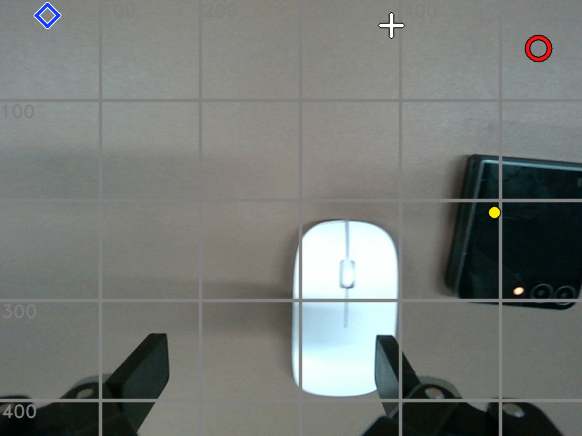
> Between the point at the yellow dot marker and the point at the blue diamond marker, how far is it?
It's about 25.9 cm.
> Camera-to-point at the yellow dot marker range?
19.0 cm.
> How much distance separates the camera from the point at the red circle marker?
Looks like 18.4 cm.
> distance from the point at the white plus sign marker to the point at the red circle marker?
7.9 cm or so.
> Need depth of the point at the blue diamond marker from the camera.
The point at the blue diamond marker sits about 18.4 cm away.
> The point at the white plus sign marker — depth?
About 18.3 cm from the camera.
